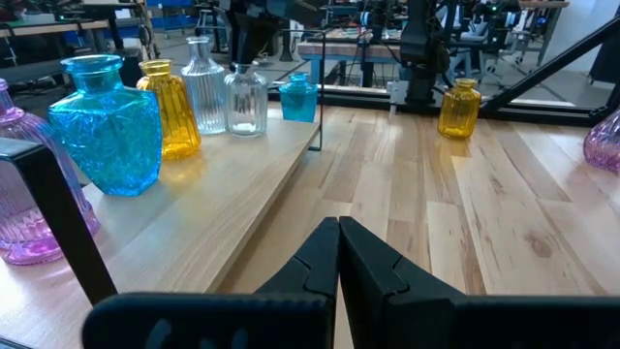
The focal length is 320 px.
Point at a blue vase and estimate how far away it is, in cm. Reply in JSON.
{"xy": [300, 91], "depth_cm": 55.6}
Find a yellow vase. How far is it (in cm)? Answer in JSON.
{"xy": [179, 129], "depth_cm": 37.5}
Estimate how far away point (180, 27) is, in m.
4.849
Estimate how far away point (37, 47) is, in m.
2.992
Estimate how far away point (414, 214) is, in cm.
36.3
